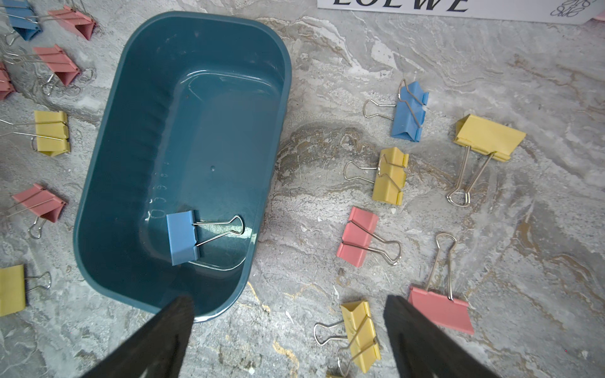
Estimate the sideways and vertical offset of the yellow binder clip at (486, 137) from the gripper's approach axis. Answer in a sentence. The sideways and vertical offset from the gripper's axis to the yellow binder clip at (486, 137) is 7.4 inches right and 1.4 inches up.
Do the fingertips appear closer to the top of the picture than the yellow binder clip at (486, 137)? No.
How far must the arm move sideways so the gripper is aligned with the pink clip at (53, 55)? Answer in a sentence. The left/right gap between the gripper fingers and the pink clip at (53, 55) measures 12.3 inches left.
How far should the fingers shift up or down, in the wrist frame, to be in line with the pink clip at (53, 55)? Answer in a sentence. On the wrist cam picture, the pink clip at (53, 55) is away from where the fingers aim, vertically, by 4.2 inches up.
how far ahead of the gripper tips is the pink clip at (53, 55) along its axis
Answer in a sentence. The fingertips would draw even with the pink clip at (53, 55) after a forward move of 9.9 inches.
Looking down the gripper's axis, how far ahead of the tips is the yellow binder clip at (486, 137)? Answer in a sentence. The remaining forward travel before the fingers are even with the yellow binder clip at (486, 137) is 5.6 inches.
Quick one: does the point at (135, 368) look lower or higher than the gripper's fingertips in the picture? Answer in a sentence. In the picture, the point at (135, 368) appears lower than the gripper's fingertips.
